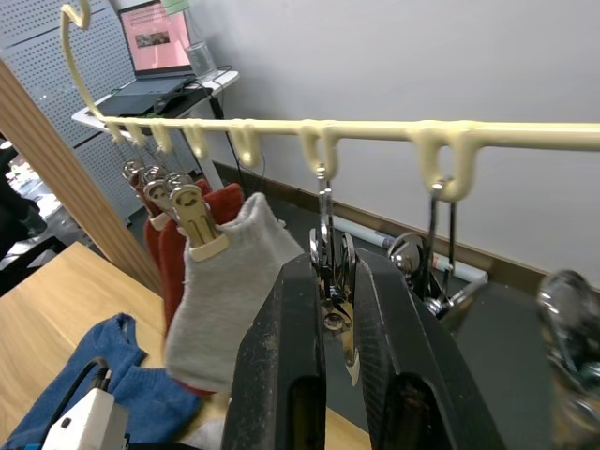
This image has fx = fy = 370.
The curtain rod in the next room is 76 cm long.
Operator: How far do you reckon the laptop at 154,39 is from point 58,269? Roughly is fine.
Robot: My estimate is 96 centimeters.
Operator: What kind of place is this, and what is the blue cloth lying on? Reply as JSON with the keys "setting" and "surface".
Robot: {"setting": "indoor room", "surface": "light wooden table"}
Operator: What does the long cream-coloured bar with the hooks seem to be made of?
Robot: Plastic, or plastic-coated
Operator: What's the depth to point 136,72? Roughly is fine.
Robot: Around 134 centimeters.
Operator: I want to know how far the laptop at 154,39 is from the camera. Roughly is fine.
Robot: Roughly 123 centimeters from the viewpoint.
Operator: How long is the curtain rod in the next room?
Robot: 76 cm
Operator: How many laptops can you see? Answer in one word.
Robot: One
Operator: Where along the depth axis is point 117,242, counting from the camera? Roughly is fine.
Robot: Somewhere near 54 centimeters.
